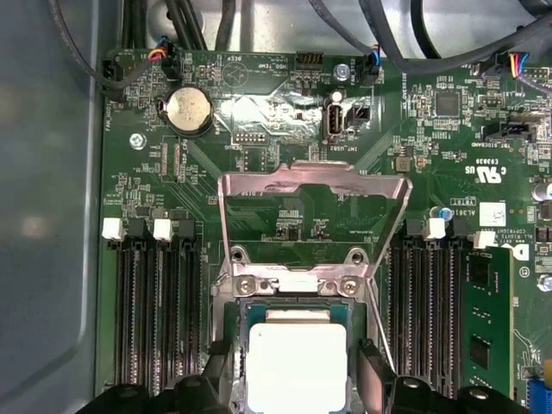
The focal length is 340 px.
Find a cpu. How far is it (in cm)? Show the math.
Location: (297, 366)
Endpoints: (246, 368), (346, 368)
Size in pixels = 346 − 246 = 100 px
Real size ≈ 4.3 cm
Distance = focal length × real size ÷ size in pixels = 340 × 4.3 ÷ 100 = 14.6 cm
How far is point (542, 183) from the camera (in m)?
0.165
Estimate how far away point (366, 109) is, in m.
0.153
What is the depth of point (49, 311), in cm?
12.4
